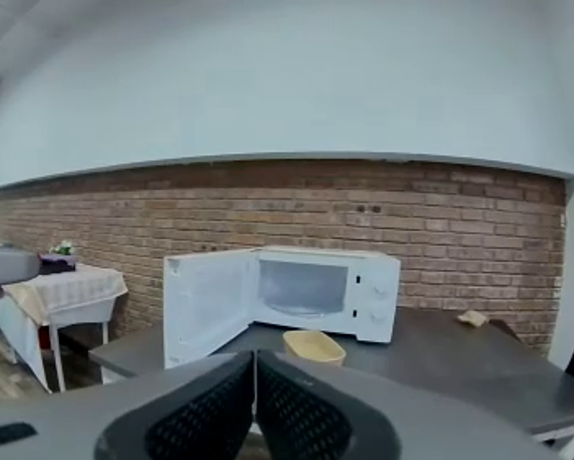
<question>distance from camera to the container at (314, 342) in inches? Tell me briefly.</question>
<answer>About 23.4 in.</answer>
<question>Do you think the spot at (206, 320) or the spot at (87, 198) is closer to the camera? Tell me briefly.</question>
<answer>Should be the spot at (206, 320).</answer>
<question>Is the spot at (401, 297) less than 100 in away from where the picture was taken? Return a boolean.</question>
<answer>True</answer>
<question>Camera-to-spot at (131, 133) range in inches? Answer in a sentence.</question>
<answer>The depth is 47.5 in.</answer>
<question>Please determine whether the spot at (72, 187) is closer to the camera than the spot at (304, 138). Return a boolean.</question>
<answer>False</answer>
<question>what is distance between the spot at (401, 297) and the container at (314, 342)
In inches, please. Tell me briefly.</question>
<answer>About 25.5 in apart.</answer>
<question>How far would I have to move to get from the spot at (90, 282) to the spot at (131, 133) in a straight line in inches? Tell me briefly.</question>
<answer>Roughly 34.7 in.</answer>
